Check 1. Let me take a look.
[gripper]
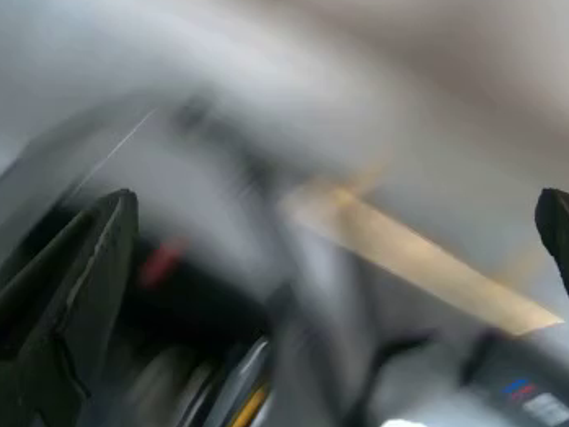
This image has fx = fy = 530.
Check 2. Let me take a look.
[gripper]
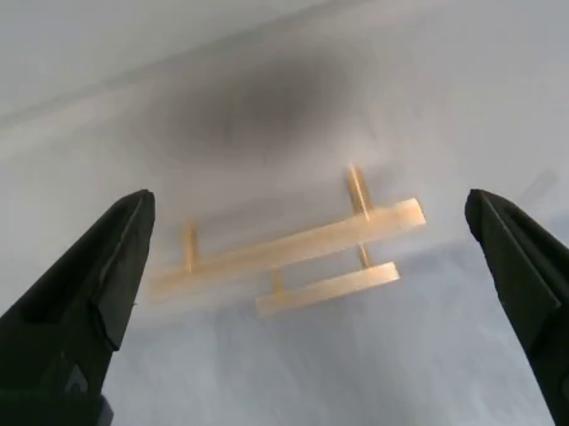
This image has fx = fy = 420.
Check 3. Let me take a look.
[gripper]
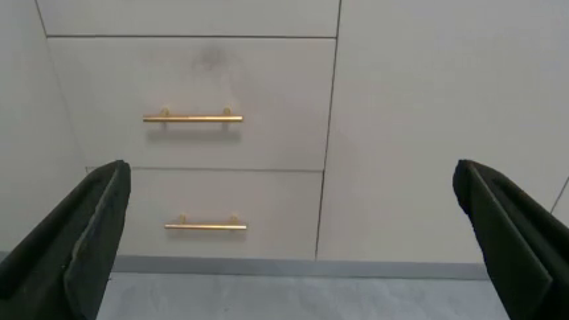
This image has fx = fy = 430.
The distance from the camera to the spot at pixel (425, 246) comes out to 0.92 metres.
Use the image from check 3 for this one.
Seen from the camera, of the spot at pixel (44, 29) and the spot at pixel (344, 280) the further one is the spot at pixel (344, 280).
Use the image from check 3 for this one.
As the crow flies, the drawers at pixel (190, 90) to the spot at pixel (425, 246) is 0.58 metres.
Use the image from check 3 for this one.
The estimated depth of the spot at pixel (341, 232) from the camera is 0.88 metres.
